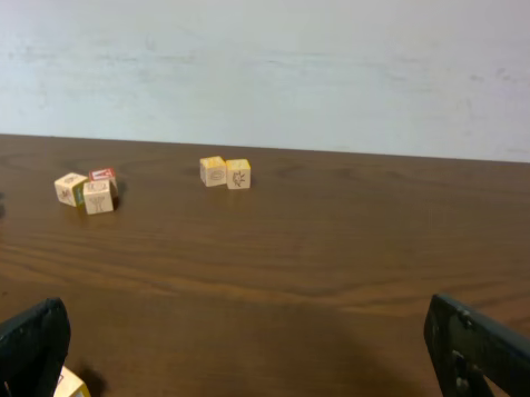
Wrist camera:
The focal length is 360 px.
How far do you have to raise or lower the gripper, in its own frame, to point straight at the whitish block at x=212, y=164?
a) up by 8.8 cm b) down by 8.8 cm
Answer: b
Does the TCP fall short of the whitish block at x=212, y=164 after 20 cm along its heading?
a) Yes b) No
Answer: a
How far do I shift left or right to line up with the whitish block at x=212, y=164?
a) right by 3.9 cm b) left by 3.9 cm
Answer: b
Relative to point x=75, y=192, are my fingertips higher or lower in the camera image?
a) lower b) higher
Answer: a
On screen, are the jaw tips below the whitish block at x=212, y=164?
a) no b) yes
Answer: b
